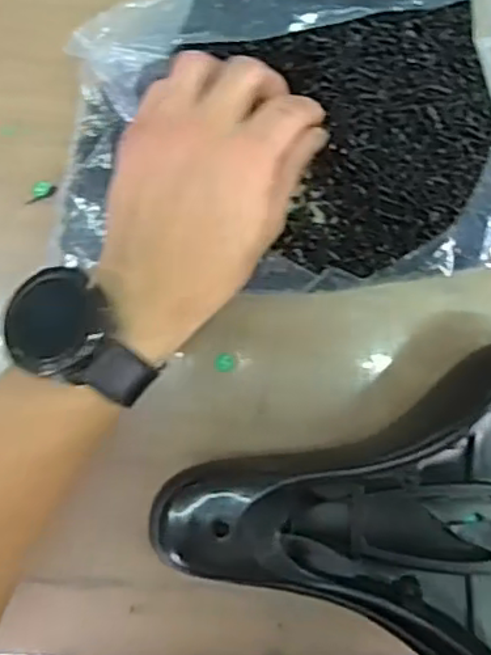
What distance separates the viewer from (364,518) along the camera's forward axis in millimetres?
373

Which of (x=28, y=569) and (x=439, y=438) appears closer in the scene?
(x=439, y=438)

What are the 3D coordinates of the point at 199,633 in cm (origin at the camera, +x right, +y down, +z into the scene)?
(-2.2, 15.4, 41.2)

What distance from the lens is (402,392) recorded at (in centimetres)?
41.5

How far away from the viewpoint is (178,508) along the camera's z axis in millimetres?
357

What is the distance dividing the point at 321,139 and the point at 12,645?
28.9 centimetres

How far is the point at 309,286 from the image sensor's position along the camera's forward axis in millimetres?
389

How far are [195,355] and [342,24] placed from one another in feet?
0.652

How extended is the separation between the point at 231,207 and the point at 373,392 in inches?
5.80

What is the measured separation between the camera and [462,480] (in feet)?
1.207

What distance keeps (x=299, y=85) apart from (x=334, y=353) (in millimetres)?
151

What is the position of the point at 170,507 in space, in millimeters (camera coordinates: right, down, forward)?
(-33, 80, 358)

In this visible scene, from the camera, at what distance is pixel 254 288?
0.399 meters

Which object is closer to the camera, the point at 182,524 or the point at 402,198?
the point at 182,524

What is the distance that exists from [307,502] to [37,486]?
4.84 inches

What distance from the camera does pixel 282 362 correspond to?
411 millimetres

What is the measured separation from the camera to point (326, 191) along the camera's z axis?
1.333ft

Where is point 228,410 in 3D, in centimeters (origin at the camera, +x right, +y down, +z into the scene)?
(-0.8, 4.3, 41.2)

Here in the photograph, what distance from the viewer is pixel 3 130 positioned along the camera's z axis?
0.409m

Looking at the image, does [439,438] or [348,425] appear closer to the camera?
[439,438]

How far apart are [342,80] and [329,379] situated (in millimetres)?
166
